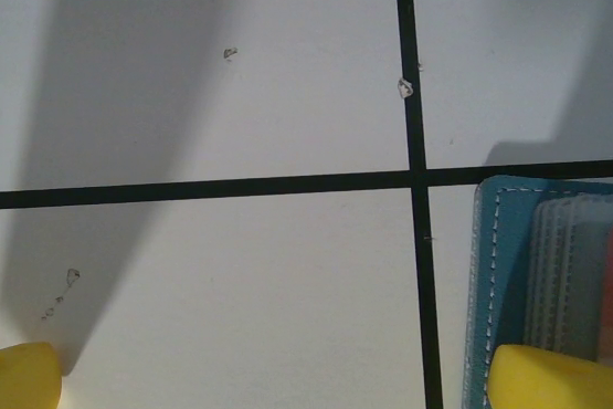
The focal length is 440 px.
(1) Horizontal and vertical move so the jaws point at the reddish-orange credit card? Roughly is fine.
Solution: right 7 cm, up 1 cm
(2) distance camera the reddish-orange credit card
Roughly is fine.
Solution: 9 cm
